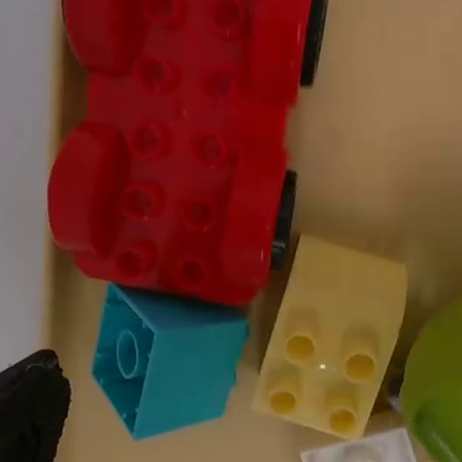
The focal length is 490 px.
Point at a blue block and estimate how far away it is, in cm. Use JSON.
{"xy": [169, 351], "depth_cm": 12.4}
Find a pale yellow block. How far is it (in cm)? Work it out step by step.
Position in the image: (342, 307)
Endpoints: (308, 425), (359, 252)
Apparent size = √((359 − 308)² + (425 − 252)²) = 180 px
True size ≈ 5.0 cm
Distance from the camera = focal length × true size ÷ apparent size = 490 × 5.0 ÷ 180 = 13.6 cm
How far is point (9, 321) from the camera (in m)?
0.161
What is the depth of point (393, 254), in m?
0.144
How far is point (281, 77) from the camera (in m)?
0.112
